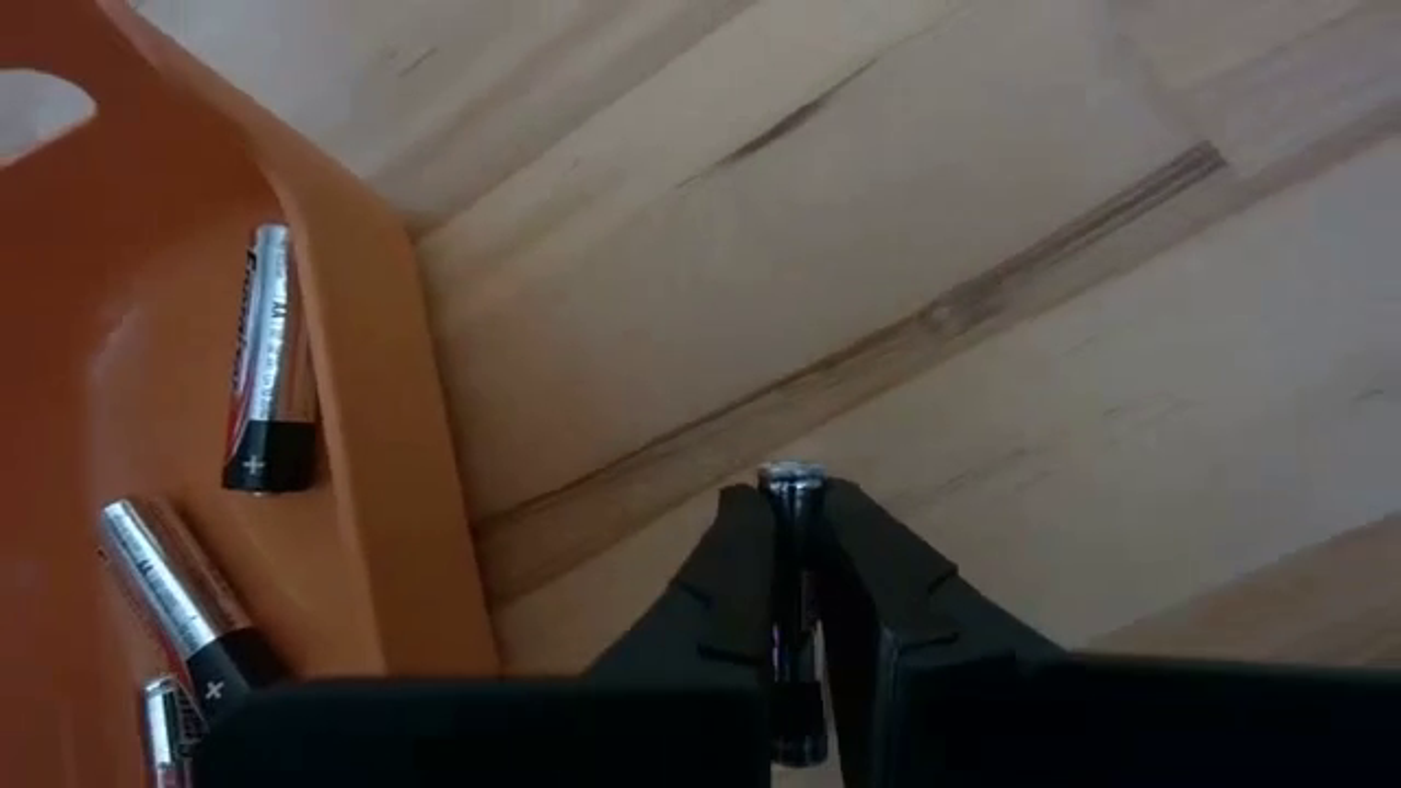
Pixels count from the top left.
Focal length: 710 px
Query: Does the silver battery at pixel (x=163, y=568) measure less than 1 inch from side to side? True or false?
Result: true
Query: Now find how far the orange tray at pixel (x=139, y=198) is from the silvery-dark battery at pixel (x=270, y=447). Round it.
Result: About 2 inches apart.
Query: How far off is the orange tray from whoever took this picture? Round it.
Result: The depth is 5 inches.
